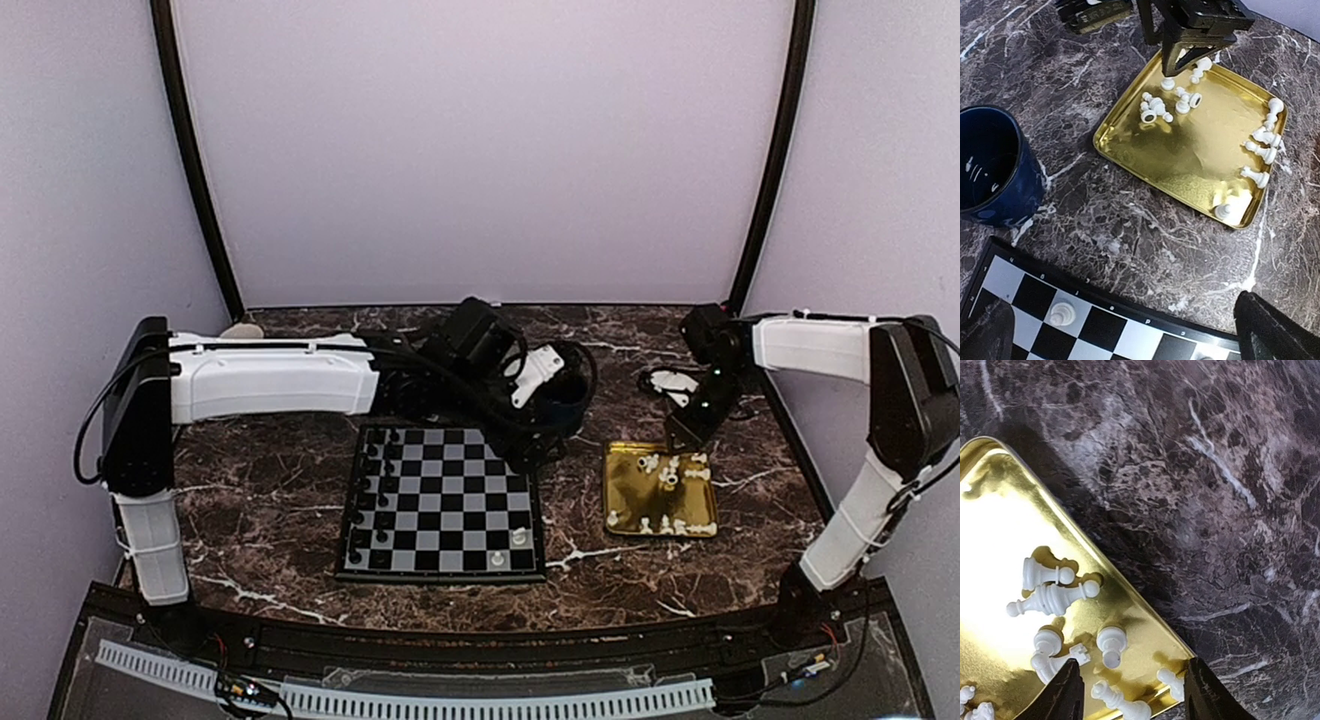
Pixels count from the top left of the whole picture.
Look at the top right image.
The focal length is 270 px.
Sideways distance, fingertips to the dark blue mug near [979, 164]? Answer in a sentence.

The horizontal offset in the image from the tool tip to the dark blue mug near [979, 164] is 13.9 cm left.

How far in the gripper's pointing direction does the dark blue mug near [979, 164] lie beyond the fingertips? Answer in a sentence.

Ignoring sideways offset, the dark blue mug near [979, 164] is ahead of the fingertips along the tool axis by 16.1 cm.

